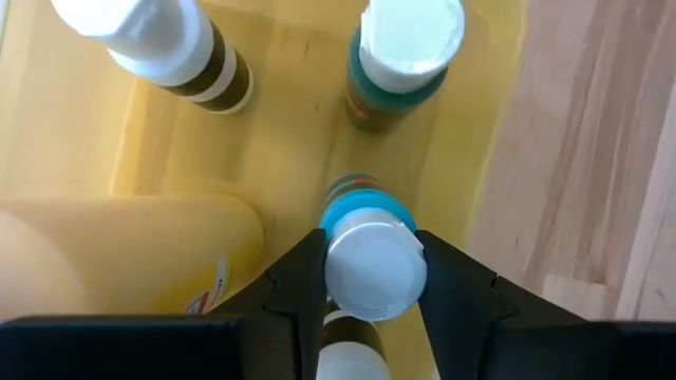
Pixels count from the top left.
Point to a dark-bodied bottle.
x=170, y=48

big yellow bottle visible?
yes

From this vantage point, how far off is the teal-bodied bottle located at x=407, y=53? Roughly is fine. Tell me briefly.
8 cm or so.

